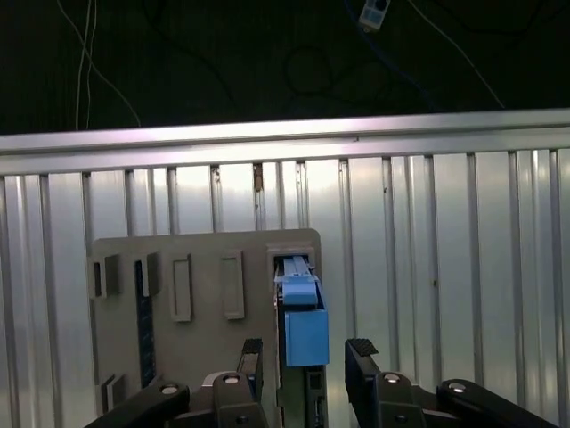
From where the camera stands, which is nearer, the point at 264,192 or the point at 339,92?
the point at 264,192

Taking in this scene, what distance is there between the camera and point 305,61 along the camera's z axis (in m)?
1.118

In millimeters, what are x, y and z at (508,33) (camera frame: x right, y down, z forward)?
(729, -596, 1130)

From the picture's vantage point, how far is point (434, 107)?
1.128m

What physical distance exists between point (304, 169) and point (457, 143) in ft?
0.474

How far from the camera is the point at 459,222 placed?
32.9 centimetres

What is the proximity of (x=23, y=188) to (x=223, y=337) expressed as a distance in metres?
0.231

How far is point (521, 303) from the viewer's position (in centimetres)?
33.0

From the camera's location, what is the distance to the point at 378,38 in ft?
3.681

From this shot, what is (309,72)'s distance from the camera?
111.8 cm

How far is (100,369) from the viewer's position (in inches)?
12.66

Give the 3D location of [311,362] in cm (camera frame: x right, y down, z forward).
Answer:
(1.4, 6.9, 16.8)

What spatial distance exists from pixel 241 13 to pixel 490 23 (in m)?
0.801

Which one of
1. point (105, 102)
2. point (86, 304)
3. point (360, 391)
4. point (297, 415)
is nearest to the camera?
point (360, 391)

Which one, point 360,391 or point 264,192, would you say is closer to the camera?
point 360,391

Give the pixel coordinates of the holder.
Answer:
[206, 267]

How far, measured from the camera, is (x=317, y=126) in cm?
32.5

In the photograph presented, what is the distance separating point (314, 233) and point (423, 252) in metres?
0.104
